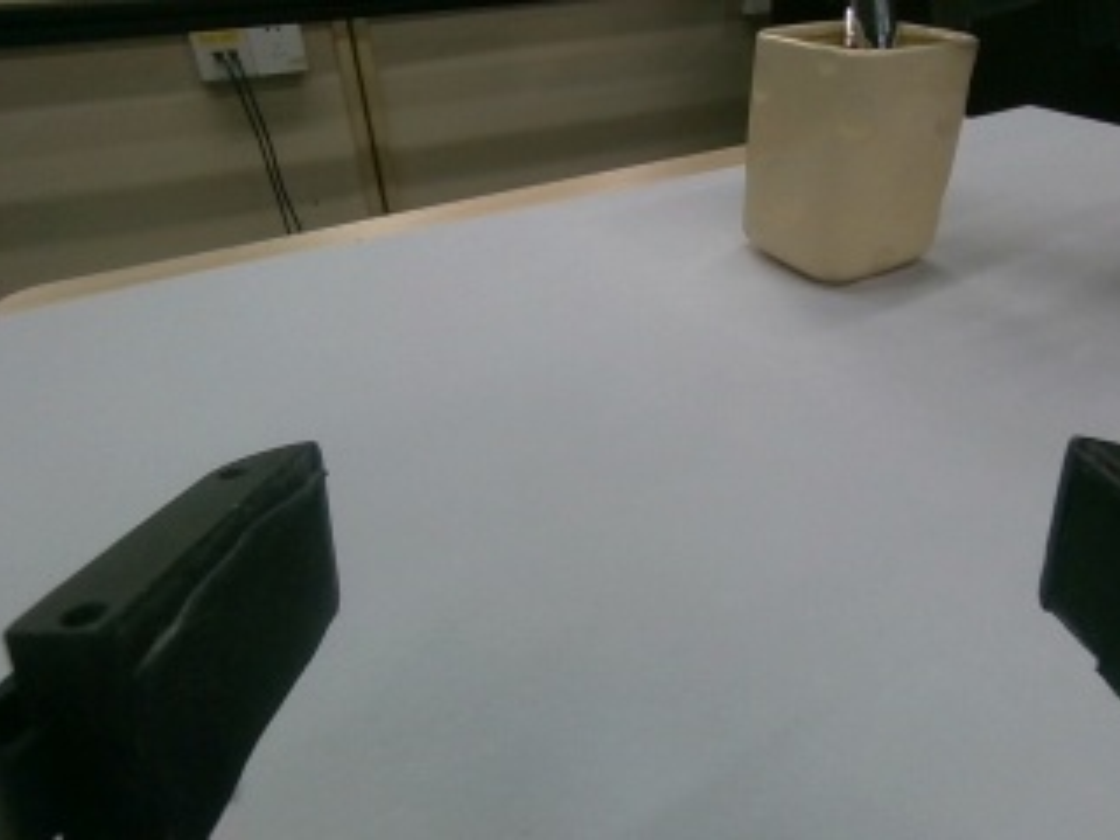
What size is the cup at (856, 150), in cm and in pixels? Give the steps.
Physical span ≈ 10.2 cm
Endpoints: (846, 280), (865, 49)
Span in the image = √((865 − 846)² + (280 − 49)²) = 232 px
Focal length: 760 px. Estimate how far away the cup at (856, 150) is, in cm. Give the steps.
Distance from the camera = focal length × physical span ÷ span in the image = 760 × 10.2 ÷ 232 = 33.4 cm
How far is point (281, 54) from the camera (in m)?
1.276
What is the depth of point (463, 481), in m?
0.261
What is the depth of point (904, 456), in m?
0.267
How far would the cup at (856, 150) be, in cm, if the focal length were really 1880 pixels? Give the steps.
Distance from the camera = focal length × physical span ÷ span in the image = 1880 × 10.2 ÷ 232 = 82.7 cm
